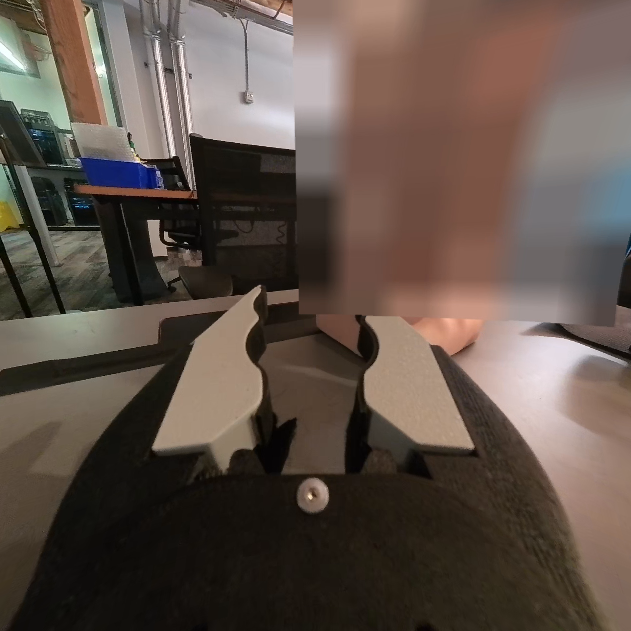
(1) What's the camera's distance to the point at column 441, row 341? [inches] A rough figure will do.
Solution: roughly 11 in
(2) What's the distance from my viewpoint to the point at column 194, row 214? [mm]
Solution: roughly 1396 mm
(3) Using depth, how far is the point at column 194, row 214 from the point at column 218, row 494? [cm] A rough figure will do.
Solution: roughly 159 cm
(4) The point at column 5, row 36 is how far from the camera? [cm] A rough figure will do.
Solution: roughly 265 cm
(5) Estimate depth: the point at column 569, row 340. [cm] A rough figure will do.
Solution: roughly 37 cm
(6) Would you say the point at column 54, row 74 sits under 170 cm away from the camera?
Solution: no
